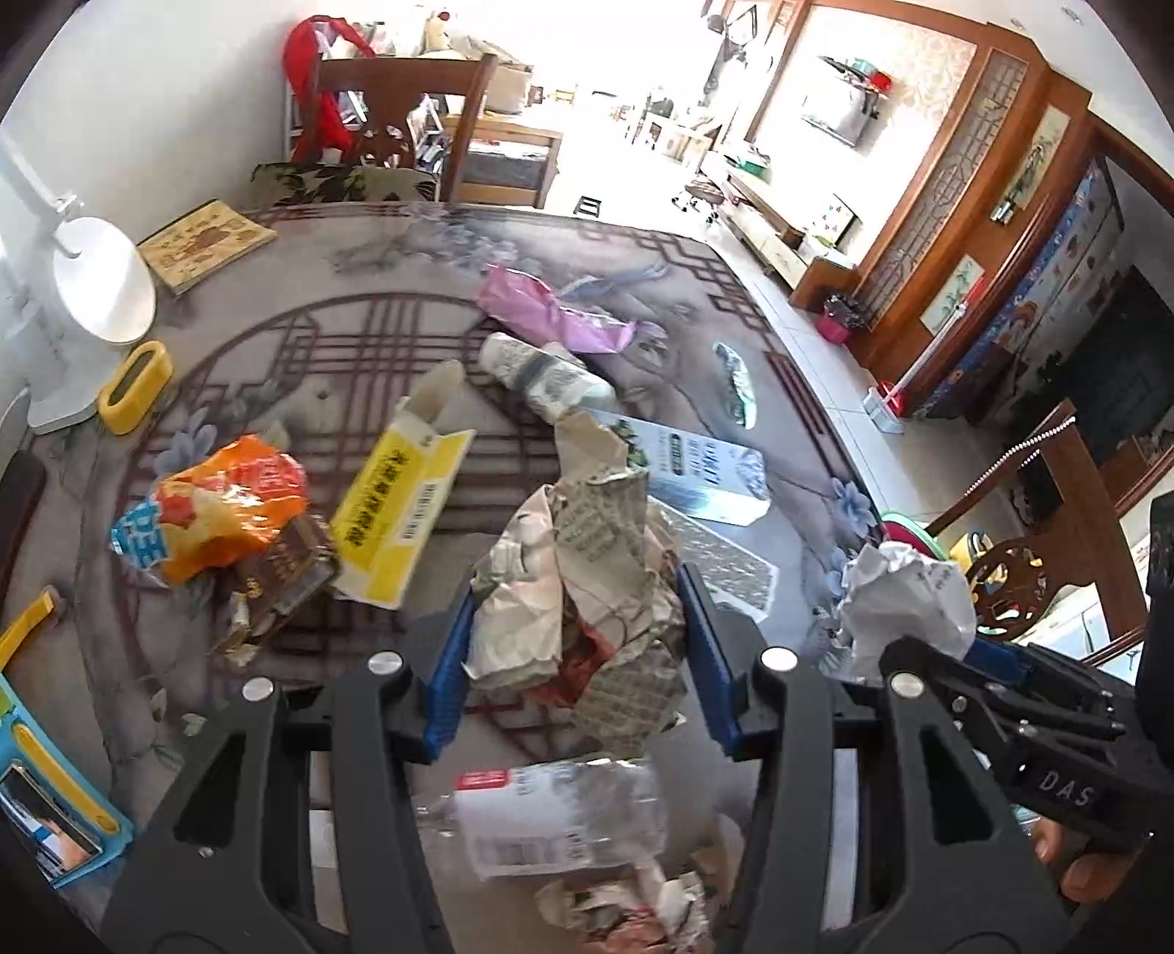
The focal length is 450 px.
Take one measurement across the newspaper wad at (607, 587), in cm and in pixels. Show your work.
Actual size ~ 4.7 cm
Edge pixels: (503, 537), (683, 623)
Size in the image = sqrt((683 - 503)**2 + (623 - 537)**2) = 199 px
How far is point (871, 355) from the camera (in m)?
2.154
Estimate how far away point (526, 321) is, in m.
0.374
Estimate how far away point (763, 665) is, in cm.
7.1
